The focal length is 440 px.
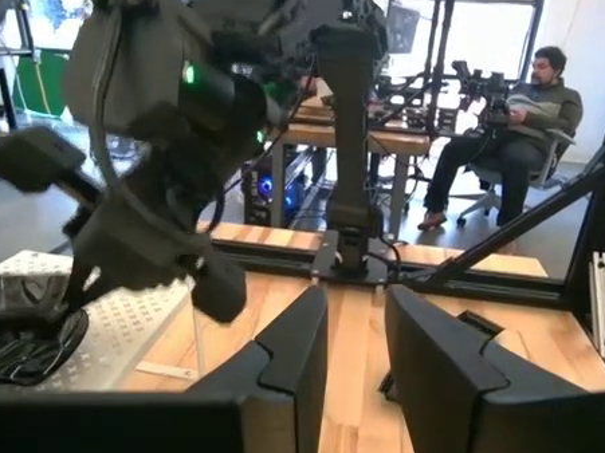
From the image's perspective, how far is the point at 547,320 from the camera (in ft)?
2.134

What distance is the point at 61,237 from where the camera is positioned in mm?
2649

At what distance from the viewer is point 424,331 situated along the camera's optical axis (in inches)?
3.05

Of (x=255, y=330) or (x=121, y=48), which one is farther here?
(x=255, y=330)

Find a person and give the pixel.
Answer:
(518, 121)

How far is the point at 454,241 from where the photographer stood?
2720 millimetres

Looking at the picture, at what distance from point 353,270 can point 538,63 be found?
301.7 centimetres

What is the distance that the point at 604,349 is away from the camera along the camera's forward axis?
1.911ft

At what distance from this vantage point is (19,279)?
423mm

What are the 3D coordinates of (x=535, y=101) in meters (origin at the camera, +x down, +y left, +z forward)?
(-0.886, -1.651, 3.001)

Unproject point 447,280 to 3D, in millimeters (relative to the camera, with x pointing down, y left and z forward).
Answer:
(90, -240, 710)

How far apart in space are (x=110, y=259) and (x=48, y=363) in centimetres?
12.1

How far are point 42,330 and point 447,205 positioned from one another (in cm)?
297.2

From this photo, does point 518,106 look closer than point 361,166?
No

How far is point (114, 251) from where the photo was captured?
0.794ft

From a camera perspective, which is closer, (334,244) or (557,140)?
(334,244)

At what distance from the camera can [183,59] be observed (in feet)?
0.662

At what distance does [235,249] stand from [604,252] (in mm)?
605
